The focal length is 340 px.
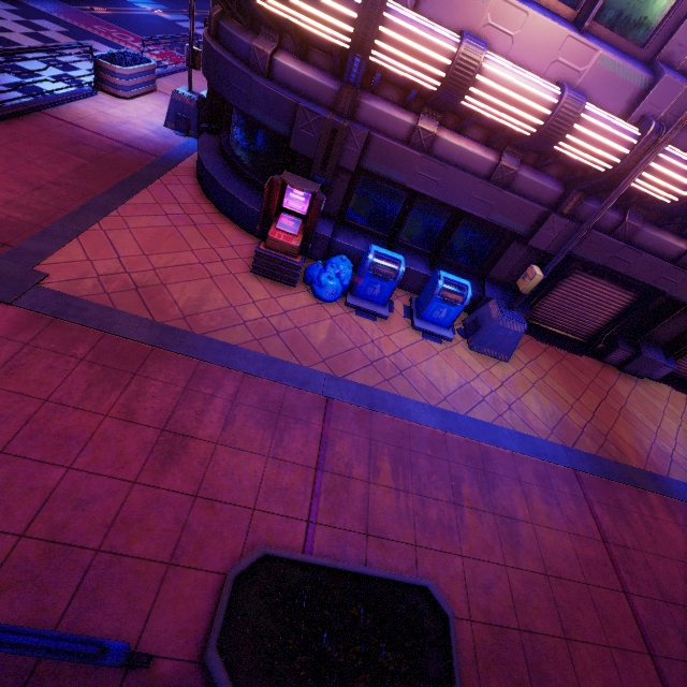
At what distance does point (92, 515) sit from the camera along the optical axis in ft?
11.9

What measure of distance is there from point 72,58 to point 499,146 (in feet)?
49.6

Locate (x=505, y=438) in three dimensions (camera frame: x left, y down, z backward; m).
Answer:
(-3.06, 1.80, -6.50)

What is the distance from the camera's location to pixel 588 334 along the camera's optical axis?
397 inches

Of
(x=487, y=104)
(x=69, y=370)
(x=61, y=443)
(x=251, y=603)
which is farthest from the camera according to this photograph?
(x=487, y=104)

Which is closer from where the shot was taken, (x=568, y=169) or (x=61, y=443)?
(x=61, y=443)

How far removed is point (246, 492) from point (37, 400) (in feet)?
9.13

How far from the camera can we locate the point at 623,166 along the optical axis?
19.8ft

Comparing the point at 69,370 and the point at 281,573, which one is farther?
the point at 69,370

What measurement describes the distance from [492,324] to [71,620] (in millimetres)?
7989

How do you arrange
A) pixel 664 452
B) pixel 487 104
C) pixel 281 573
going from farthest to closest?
pixel 664 452 > pixel 487 104 > pixel 281 573

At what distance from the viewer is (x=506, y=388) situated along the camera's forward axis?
7.59 meters

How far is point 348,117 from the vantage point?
6410 millimetres

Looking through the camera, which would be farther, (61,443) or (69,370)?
(69,370)

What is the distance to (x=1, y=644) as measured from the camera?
2080mm

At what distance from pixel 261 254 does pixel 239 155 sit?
10.7ft

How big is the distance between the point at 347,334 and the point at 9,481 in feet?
17.0

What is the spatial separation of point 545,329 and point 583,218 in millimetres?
3447

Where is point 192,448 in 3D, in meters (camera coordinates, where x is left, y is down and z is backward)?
(1.95, 1.36, -4.45)

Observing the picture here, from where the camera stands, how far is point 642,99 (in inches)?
228

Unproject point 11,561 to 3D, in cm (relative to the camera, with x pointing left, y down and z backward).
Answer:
(310, 204, -321)

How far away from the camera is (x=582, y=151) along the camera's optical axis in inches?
238

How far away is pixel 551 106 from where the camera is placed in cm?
559
